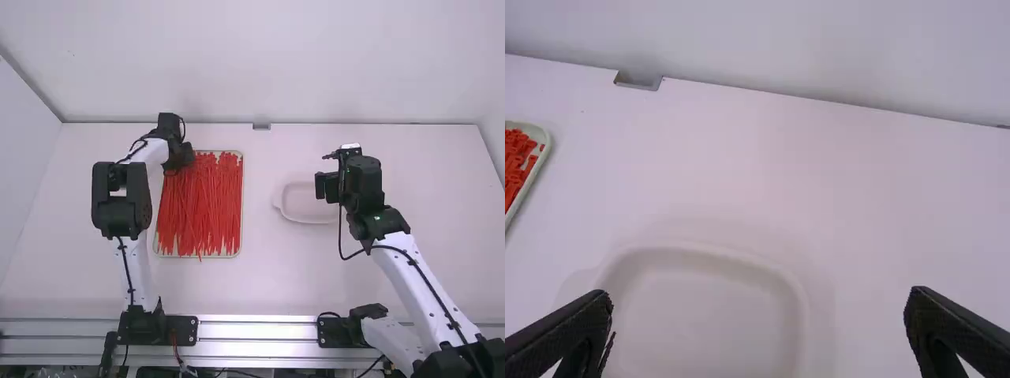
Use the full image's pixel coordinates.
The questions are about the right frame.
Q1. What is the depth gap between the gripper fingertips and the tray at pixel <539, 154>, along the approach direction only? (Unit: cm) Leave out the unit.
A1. 28

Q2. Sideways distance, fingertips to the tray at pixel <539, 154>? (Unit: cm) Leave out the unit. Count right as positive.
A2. -26

